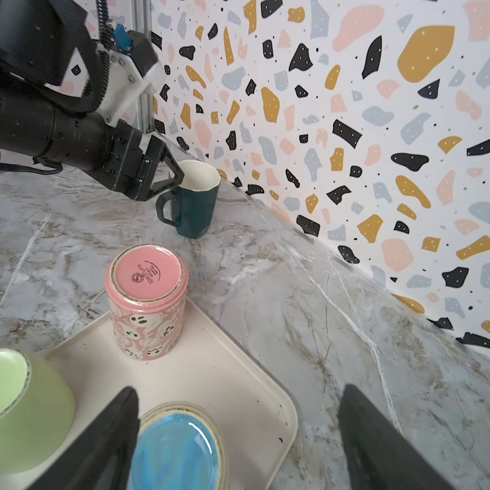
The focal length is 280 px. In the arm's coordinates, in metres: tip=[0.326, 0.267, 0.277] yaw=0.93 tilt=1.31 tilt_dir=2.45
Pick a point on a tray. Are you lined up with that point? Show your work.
Tray: pixel (206, 373)
Spot straight below the gripper: (200, 483)
Error right in the image ≈ 0.005 m
Error up in the image ≈ 0.120 m
Image right, in the arm's axes = (cos(yaw), sin(yaw)) = (cos(0.93), sin(0.93)) = (0.598, 0.802)
Image up, in the arm's axes = (-sin(yaw), cos(yaw)) = (-0.802, 0.598)
Move = error right * image right + error up * image up = 0.005 * (0.598, 0.802) + 0.120 * (-0.802, 0.598) = (-0.093, 0.076) m
New position = tip + move = (0.326, 0.267) + (-0.093, 0.076) = (0.233, 0.343) m
Distance to move = sqrt((-0.093)^2 + 0.076^2) = 0.120 m
Lined up (within 0.02 m)? 0.120 >= 0.02, so no
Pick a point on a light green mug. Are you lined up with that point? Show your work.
Light green mug: pixel (5, 409)
Spot straight below the gripper: (200, 483)
Error right in the image ≈ -0.150 m
Error up in the image ≈ 0.040 m
Image right, in the arm's axes = (cos(yaw), sin(yaw)) = (cos(0.93), sin(0.93)) = (0.598, 0.802)
Image up, in the arm's axes = (-sin(yaw), cos(yaw)) = (-0.802, 0.598)
Move = error right * image right + error up * image up = -0.150 * (0.598, 0.802) + 0.040 * (-0.802, 0.598) = (-0.122, -0.096) m
New position = tip + move = (0.326, 0.267) + (-0.122, -0.096) = (0.204, 0.171) m
Distance to move = sqrt((-0.122)^2 + (-0.096)^2) = 0.155 m
Lined up (within 0.02 m)? 0.155 >= 0.02, so no
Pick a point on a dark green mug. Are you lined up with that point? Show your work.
Dark green mug: pixel (192, 198)
Spot straight below the gripper: (200, 483)
Error right in the image ≈ -0.043 m
Error up in the image ≈ 0.329 m
Image right, in the arm's axes = (cos(yaw), sin(yaw)) = (cos(0.93), sin(0.93)) = (0.598, 0.802)
Image up, in the arm's axes = (-sin(yaw), cos(yaw)) = (-0.802, 0.598)
Move = error right * image right + error up * image up = -0.043 * (0.598, 0.802) + 0.329 * (-0.802, 0.598) = (-0.290, 0.162) m
New position = tip + move = (0.326, 0.267) + (-0.290, 0.162) = (0.036, 0.429) m
Distance to move = sqrt((-0.290)^2 + 0.162^2) = 0.332 m
Lined up (within 0.02 m)? 0.332 >= 0.02, so no
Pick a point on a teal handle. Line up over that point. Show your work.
Teal handle: pixel (160, 205)
Spot straight below the gripper: (200, 483)
Error right in the image ≈ -0.090 m
Error up in the image ≈ 0.311 m
Image right, in the arm's axes = (cos(yaw), sin(yaw)) = (cos(0.93), sin(0.93)) = (0.598, 0.802)
Image up, in the arm's axes = (-sin(yaw), cos(yaw)) = (-0.802, 0.598)
Move = error right * image right + error up * image up = -0.090 * (0.598, 0.802) + 0.311 * (-0.802, 0.598) = (-0.303, 0.114) m
New position = tip + move = (0.326, 0.267) + (-0.303, 0.114) = (0.023, 0.381) m
Distance to move = sqrt((-0.303)^2 + 0.114^2) = 0.324 m
Already lined up (within 0.02 m)? 0.324 >= 0.02, so no
